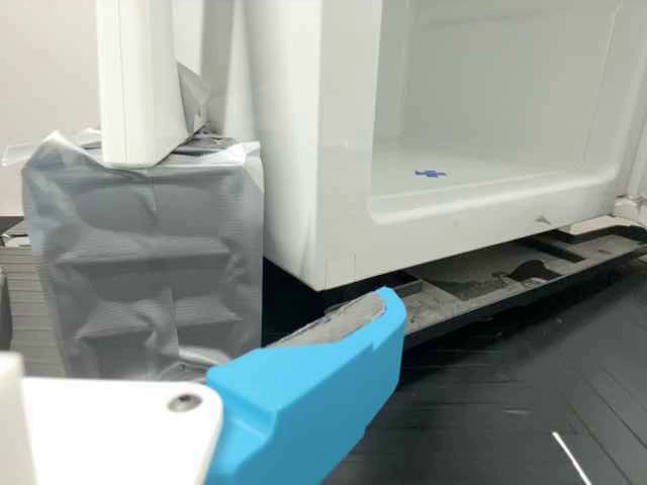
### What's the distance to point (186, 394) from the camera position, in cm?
Point (186, 394) sits about 6.9 cm away.

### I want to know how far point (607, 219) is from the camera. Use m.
Estimated at 0.379 m.

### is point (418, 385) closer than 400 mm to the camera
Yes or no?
Yes

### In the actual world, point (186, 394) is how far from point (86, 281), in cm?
Looks like 14.5 cm.

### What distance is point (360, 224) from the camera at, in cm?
About 22.7 cm from the camera.

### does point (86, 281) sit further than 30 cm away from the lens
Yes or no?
No

